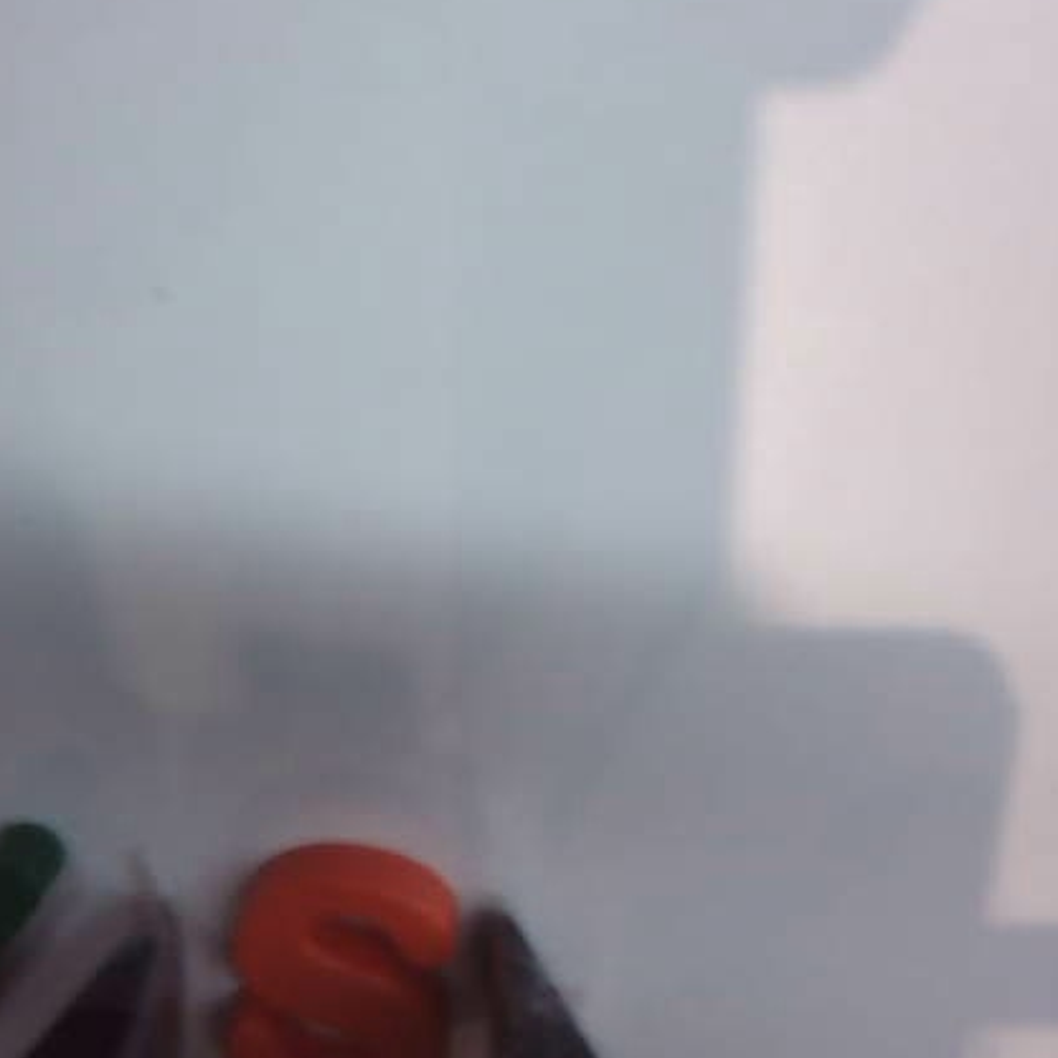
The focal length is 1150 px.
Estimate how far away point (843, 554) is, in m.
0.089
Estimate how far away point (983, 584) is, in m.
0.089
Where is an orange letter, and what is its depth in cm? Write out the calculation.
Location: (346, 927)
Edges: (238, 967), (440, 978)
Span in pixels = sqrt((440 - 238)^2 + (978 - 967)^2) = 202 px
Physical span ≈ 1.7 cm
Distance from the camera = focal length * physical span / span in pixels = 1150 * 1.7 / 202 = 9.7 cm
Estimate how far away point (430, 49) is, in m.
0.080
